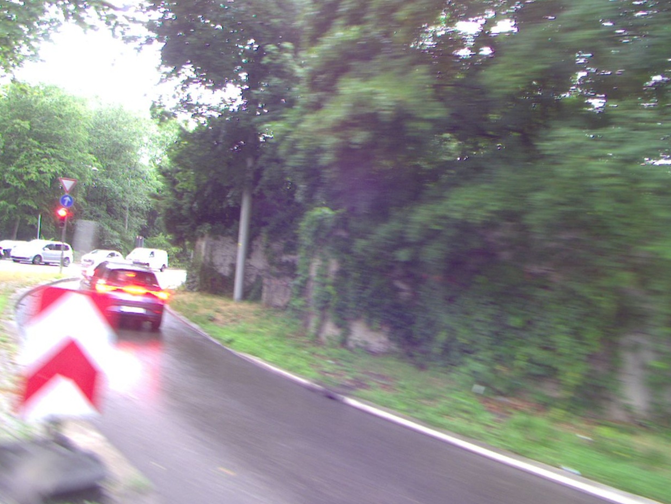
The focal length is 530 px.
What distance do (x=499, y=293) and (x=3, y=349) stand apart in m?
7.24

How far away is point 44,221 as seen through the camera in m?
56.0

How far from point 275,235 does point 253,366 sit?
32.9ft

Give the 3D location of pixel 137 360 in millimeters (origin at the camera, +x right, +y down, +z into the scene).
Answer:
(-3282, 1726, 8752)

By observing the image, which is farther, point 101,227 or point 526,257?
point 101,227

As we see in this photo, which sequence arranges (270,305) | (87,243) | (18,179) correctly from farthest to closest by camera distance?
(87,243)
(18,179)
(270,305)

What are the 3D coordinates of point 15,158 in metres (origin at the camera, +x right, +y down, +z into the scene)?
(-30.50, -8.49, 51.73)

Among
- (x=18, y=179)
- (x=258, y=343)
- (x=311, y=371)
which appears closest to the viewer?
(x=311, y=371)

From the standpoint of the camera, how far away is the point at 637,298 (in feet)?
25.6

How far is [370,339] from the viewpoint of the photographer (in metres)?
12.0

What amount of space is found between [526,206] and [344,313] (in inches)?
232

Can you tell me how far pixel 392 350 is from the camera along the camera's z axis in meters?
11.6

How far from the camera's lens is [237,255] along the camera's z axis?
23.4 m

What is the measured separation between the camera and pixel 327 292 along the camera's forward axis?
41.2ft

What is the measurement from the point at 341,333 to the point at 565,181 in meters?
6.76

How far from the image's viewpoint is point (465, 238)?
7504mm

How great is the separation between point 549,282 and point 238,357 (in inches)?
247

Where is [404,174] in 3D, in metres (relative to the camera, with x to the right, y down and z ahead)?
(1.18, -1.26, 9.23)

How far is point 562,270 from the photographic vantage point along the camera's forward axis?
814 cm

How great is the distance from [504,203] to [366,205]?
2591 mm

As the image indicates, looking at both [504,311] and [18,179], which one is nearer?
[504,311]

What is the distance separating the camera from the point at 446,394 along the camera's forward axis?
787 centimetres

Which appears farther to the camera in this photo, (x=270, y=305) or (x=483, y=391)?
(x=270, y=305)
